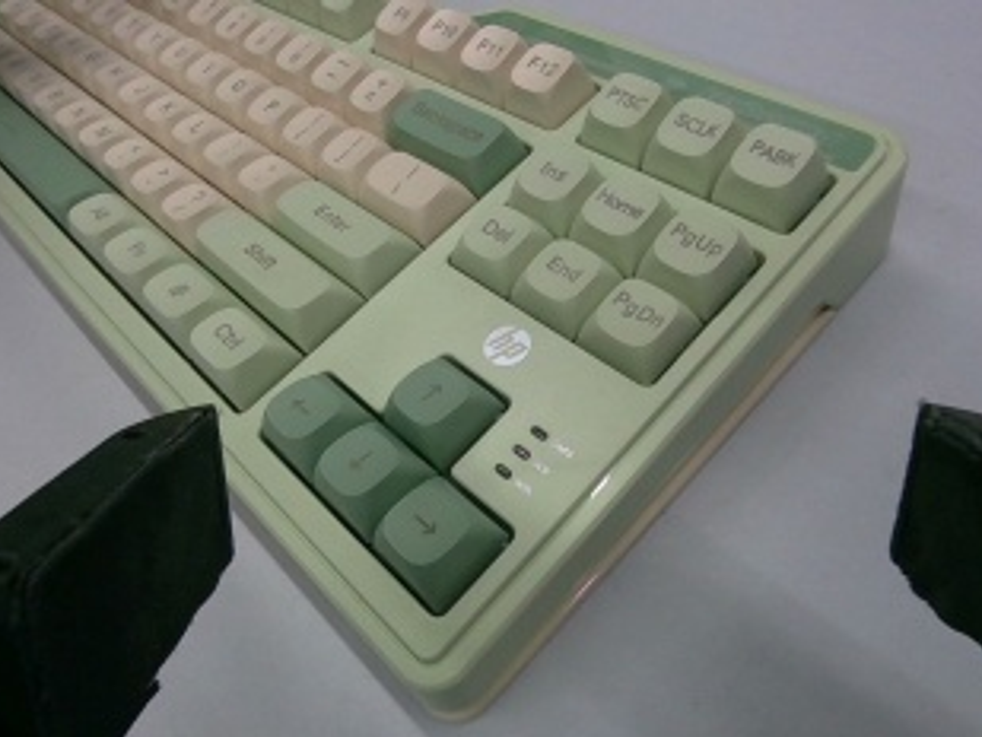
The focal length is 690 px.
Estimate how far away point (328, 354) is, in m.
0.150
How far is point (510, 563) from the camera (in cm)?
11.8
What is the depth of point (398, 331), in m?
0.151
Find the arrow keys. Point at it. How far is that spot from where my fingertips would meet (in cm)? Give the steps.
Where the fingertips would meet: at (549, 421), depth ≈ 11.2 cm
Arrow keys: at (389, 462), depth ≈ 12.7 cm
Forward = object depth − fingertip depth = 12.7 − 11.2 = 1.5 cm
Right of the fingertips ≈ -2.8 cm
Down from the fingertips ≈ 0.8 cm
Total distance = √(forward² + right² + down²) = √(1.5² + (-2.8)² + 0.8²) = 3.3 cm
